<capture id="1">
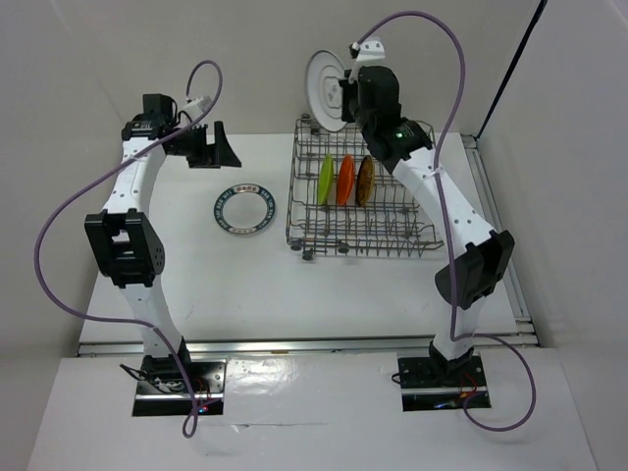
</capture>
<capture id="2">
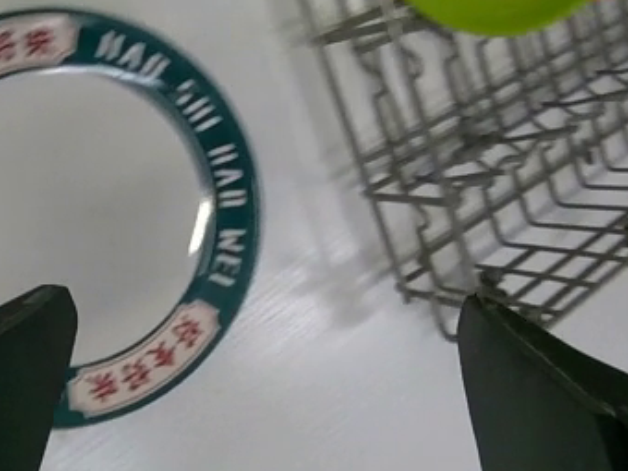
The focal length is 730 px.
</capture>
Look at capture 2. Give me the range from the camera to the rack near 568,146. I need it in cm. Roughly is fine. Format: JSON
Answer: {"value_cm": 50}
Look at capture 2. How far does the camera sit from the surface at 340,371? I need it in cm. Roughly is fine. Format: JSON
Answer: {"value_cm": 41}
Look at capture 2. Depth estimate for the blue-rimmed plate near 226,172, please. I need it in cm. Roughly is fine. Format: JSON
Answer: {"value_cm": 35}
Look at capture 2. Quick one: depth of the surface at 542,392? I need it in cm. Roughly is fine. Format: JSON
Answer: {"value_cm": 10}
